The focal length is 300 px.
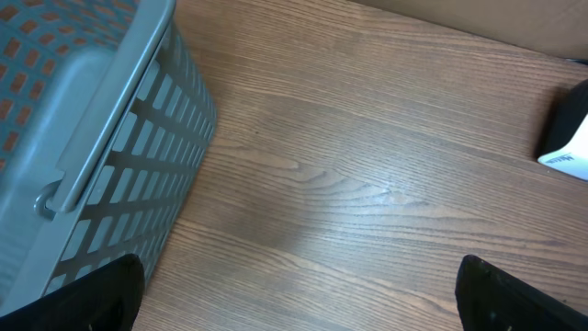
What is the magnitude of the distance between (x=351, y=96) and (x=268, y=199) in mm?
189

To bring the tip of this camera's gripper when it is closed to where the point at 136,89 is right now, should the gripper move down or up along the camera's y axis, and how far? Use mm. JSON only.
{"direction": "up", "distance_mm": 76}

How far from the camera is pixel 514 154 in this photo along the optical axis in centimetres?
41.9

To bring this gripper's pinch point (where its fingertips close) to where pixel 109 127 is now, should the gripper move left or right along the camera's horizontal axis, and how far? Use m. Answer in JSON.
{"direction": "left", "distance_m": 0.094}

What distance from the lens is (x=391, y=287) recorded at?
40.2 centimetres

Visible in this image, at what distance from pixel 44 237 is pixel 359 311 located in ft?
1.191

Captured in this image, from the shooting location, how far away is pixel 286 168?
1.384 feet

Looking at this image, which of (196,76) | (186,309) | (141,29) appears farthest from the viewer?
(186,309)

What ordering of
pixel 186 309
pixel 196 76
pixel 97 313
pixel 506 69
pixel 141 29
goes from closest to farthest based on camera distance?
1. pixel 97 313
2. pixel 141 29
3. pixel 196 76
4. pixel 186 309
5. pixel 506 69

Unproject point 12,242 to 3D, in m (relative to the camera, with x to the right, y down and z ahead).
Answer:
(-0.383, 0.103, 0.400)

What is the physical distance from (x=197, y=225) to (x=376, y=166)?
264mm

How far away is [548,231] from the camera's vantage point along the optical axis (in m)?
0.406

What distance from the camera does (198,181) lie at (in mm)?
422

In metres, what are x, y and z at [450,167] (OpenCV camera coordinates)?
(0.218, 0.002, 0.418)

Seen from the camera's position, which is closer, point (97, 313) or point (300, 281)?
point (97, 313)

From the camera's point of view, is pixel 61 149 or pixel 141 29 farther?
pixel 61 149

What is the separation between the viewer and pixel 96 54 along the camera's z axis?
0.420 meters

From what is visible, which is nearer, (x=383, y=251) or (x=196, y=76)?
(x=196, y=76)

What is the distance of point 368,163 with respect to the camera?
16.56 inches

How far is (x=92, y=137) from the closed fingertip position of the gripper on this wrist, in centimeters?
12.5

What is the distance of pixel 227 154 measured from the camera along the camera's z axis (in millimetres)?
426

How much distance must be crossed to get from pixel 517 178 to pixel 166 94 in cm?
45.7

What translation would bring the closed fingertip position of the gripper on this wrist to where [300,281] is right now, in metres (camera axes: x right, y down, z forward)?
(0.008, 0.123, 0.310)

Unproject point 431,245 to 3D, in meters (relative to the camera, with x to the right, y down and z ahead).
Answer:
(0.186, 0.108, 0.407)

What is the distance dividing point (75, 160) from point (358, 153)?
340 millimetres

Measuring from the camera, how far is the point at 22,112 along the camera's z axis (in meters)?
0.389

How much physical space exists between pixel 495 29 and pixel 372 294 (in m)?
0.410
